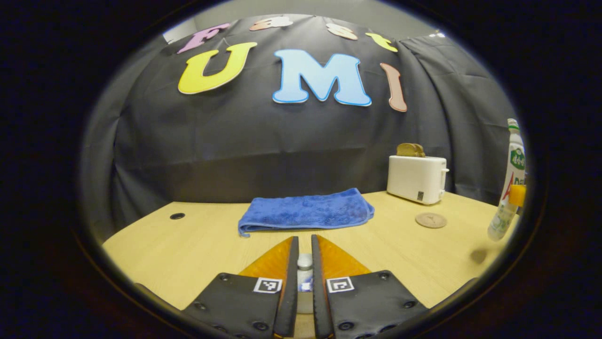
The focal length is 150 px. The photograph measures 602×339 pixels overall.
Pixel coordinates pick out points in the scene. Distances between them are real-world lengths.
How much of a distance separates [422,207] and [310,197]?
38.5cm

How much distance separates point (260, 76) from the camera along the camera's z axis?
43.2cm

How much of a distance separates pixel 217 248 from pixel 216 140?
1.274ft

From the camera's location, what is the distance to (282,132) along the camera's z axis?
474 millimetres

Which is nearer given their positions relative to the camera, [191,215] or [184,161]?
[191,215]

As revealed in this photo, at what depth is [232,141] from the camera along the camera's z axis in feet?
1.499

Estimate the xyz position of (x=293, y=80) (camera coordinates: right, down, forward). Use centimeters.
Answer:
(-2.7, -37.5, 44.7)

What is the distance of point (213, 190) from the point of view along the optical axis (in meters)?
0.489

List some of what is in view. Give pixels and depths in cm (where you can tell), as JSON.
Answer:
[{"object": "white toaster", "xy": [415, 179], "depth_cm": 38.9}, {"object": "bottle", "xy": [510, 179]}, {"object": "wooden table", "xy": [188, 245], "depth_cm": 22.8}, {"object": "folded blue towel", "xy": [305, 212], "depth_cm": 36.6}, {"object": "round brown coaster", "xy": [431, 220]}, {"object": "teapot lid", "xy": [304, 264], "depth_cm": 9.2}]

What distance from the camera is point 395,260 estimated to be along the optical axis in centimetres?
17.7

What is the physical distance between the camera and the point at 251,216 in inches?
13.56

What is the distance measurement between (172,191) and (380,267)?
75.0 cm

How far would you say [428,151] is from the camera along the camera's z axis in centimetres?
55.3

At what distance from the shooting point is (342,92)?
1.561 feet

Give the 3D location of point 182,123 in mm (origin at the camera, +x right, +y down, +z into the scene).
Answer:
(-455, -213, 413)

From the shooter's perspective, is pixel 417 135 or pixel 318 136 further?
pixel 417 135

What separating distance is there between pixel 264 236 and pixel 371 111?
0.602 metres
